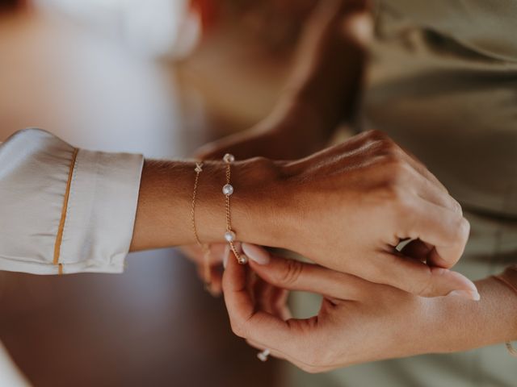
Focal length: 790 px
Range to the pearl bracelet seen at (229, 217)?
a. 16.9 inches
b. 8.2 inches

a.

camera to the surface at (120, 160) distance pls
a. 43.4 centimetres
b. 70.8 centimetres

a.

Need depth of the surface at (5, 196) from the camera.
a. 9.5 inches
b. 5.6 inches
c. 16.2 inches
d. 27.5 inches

c.

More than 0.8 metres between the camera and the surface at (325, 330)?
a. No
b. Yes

a.

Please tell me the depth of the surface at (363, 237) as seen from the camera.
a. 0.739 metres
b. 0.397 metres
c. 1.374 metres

b.

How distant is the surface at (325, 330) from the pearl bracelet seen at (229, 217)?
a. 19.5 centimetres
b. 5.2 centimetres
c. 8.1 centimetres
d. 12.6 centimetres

c.

